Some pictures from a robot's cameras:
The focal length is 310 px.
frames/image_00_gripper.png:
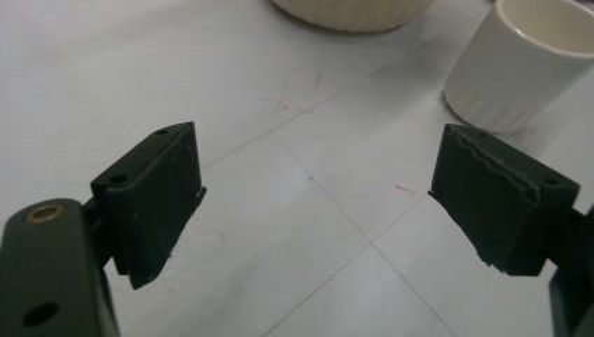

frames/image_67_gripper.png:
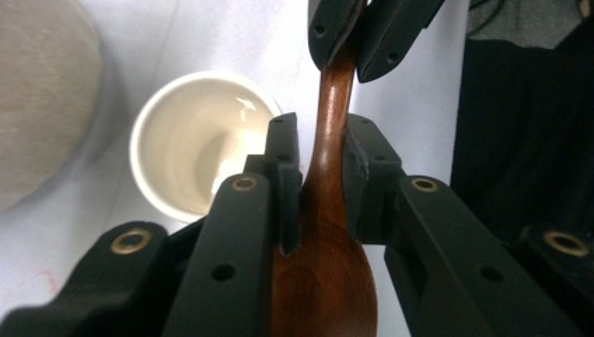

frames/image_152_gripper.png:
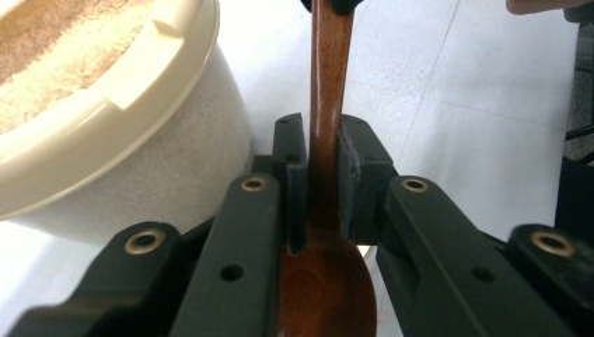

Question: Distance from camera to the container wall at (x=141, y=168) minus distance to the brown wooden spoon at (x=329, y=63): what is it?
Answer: By about 5.8cm.

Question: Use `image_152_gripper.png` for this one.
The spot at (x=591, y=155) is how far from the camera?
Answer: Estimated at 79.5cm.

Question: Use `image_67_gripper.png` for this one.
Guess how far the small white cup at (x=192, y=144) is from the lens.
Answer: I'd estimate 16.4cm.

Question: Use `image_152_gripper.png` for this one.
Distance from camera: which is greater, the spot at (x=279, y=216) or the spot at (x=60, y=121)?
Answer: My answer is the spot at (x=60, y=121).

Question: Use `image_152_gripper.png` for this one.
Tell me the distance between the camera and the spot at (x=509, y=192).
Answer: Around 22.0cm.

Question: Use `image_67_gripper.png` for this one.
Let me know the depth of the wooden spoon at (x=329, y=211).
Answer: Maybe 8.9cm.

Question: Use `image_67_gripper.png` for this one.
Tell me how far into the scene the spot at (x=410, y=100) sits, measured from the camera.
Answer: I'd say 20.1cm.

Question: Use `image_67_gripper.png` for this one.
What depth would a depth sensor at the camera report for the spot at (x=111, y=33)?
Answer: Roughly 20.4cm from the viewpoint.

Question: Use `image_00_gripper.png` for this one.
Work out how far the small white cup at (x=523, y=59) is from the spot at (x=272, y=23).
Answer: I get 18.4cm.

